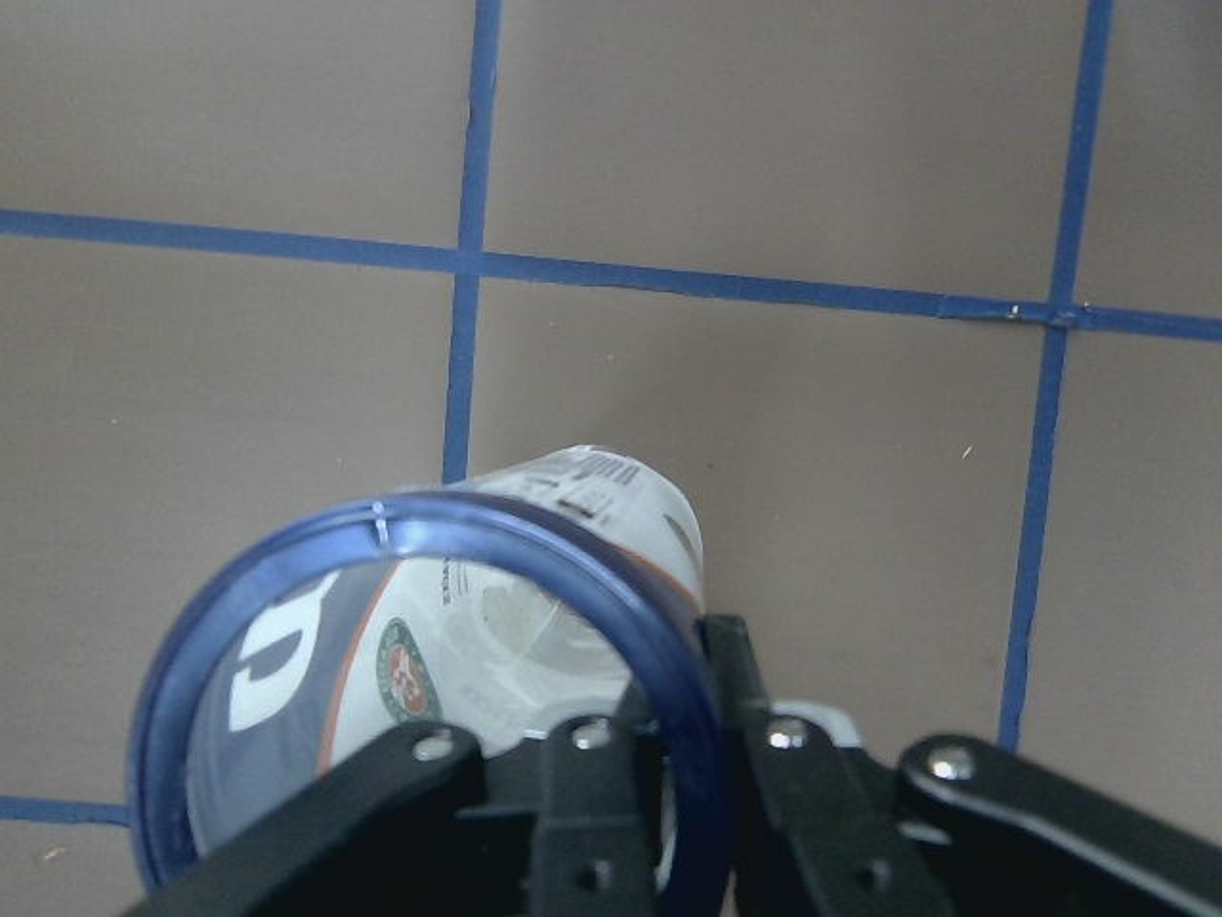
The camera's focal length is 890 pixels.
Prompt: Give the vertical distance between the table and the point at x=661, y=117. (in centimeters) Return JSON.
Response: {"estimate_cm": 0.0}

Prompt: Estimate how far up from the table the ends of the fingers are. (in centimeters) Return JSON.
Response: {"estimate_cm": 20.7}

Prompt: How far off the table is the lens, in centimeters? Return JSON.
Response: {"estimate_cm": 36.4}

